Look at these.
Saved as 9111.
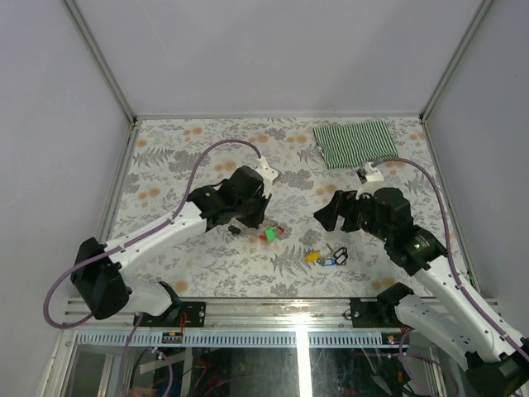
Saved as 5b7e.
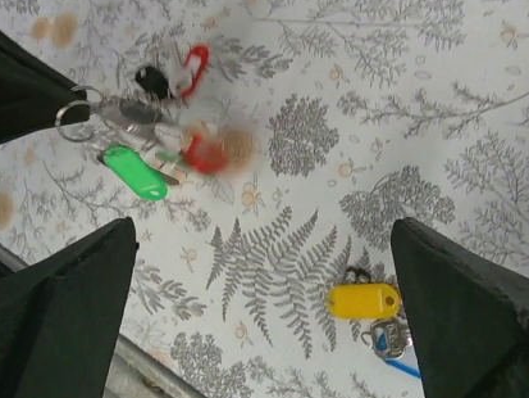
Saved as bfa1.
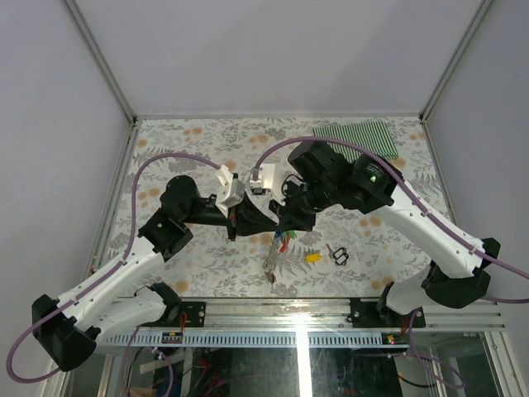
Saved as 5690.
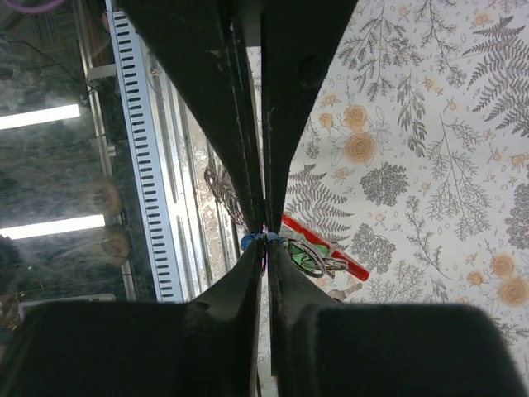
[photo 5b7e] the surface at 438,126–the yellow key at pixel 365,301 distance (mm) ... 124
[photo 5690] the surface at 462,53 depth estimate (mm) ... 403
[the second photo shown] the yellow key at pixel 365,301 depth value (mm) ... 331
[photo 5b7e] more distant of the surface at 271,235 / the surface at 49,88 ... surface at 271,235
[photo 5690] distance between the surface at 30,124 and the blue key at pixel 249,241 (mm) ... 484
